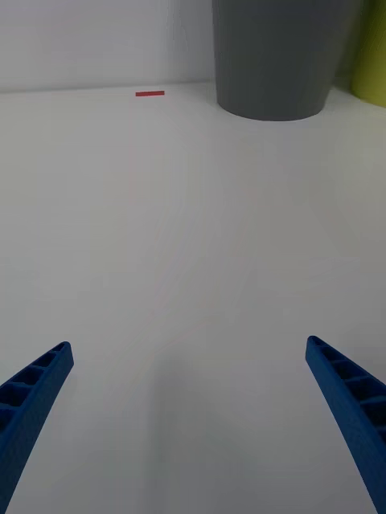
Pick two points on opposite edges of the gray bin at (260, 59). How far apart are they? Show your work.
True span ≈ 15.2 cm
Opposite edges: (215, 60), (338, 60)
Span in pixels = 338 - 215 = 123 px
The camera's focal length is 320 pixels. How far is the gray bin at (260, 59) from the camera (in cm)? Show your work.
Distance from the camera = focal length · true span / span in pixels = 320 · 15.2 / 123 = 39.5 cm
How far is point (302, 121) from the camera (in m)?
0.410
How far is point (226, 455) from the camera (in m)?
0.149
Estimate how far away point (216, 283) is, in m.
0.222
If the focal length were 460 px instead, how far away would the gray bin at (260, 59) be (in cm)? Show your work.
Distance from the camera = focal length · true span / span in pixels = 460 · 15.2 / 123 = 56.8 cm
